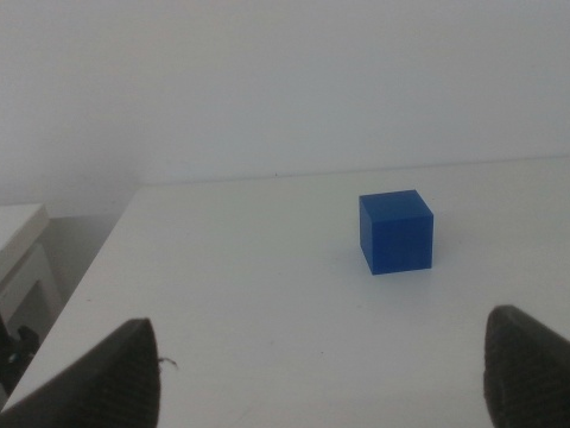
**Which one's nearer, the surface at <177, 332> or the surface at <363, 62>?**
the surface at <177, 332>

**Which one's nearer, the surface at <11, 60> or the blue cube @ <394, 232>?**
the blue cube @ <394, 232>

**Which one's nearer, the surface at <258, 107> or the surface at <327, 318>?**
the surface at <327, 318>

